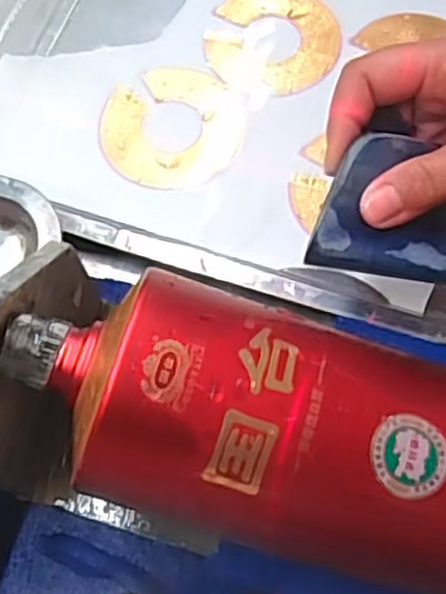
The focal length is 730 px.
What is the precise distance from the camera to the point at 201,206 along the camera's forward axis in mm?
409

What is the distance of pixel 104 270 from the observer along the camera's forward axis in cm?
41.1

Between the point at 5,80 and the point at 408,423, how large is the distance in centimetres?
32.2

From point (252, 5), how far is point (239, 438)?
31.7 cm

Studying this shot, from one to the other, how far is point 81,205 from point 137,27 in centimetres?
13.2

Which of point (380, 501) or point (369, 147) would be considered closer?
point (380, 501)

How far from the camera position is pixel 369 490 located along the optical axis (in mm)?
243

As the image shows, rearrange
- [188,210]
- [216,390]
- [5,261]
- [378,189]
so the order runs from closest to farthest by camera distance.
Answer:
[216,390] → [378,189] → [5,261] → [188,210]

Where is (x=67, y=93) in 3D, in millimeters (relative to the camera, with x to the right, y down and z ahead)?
(-94, -123, 433)

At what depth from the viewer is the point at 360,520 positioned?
0.820 feet

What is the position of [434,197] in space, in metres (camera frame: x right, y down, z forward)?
(0.085, -0.040, 0.293)

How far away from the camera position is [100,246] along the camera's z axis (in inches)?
15.40

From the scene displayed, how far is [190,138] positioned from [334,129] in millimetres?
134

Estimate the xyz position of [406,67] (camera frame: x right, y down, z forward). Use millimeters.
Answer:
(75, -94, 293)

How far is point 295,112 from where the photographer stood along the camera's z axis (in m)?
0.429

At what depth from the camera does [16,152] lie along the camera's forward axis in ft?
1.364

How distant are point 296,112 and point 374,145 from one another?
0.443 ft

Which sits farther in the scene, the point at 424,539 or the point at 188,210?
the point at 188,210

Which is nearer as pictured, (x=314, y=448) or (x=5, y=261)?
(x=314, y=448)

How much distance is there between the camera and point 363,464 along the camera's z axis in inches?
9.52

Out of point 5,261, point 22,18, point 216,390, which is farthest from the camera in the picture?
point 22,18

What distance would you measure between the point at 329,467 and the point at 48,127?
10.75 inches

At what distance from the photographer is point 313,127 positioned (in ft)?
1.396
